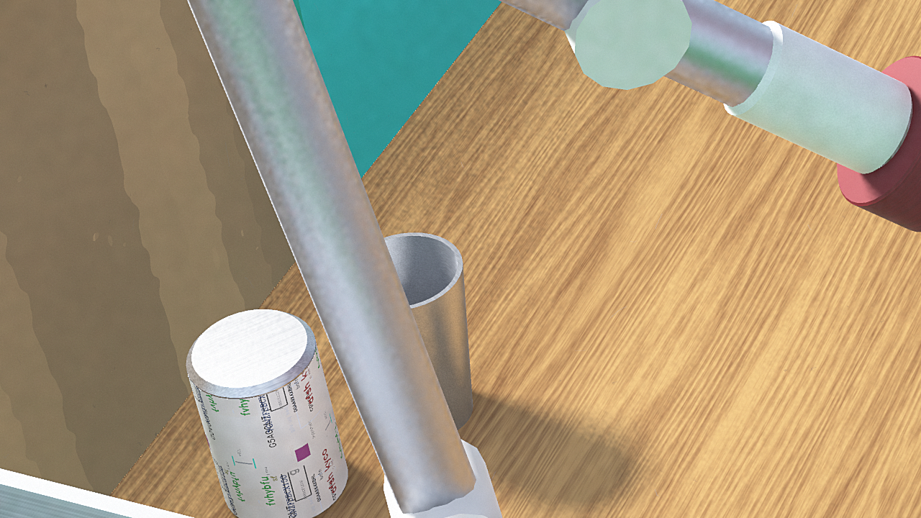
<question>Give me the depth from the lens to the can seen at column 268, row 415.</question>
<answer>4 ft</answer>
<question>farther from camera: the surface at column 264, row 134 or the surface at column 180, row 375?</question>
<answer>the surface at column 180, row 375</answer>
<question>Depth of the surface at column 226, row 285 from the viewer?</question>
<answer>7 ft</answer>
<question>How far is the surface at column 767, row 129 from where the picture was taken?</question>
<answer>4 ft</answer>
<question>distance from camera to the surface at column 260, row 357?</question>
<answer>4 ft</answer>
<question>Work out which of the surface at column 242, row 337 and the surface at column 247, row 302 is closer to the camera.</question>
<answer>the surface at column 242, row 337</answer>
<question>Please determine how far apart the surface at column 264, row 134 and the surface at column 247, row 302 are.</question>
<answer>4 ft</answer>
